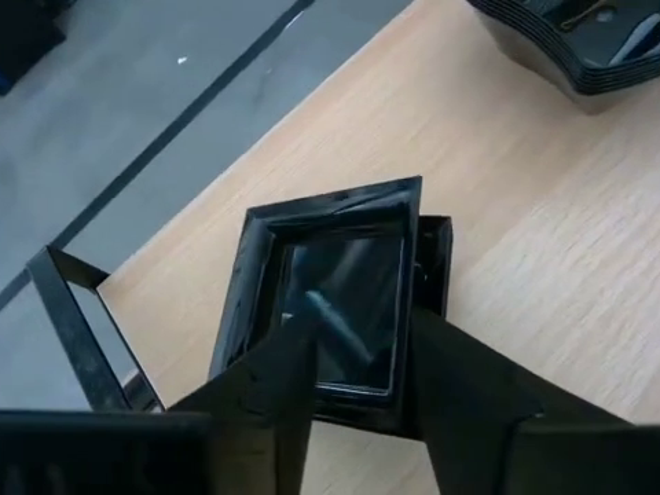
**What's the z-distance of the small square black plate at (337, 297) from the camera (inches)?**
4.5 inches

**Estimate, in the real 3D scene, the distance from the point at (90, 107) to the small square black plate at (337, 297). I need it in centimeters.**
198.4 centimeters

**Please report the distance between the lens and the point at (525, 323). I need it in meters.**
0.135 meters

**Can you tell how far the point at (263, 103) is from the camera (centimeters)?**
147.2 centimeters

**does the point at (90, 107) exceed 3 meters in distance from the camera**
nope

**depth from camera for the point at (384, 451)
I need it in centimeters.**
13.0 centimeters

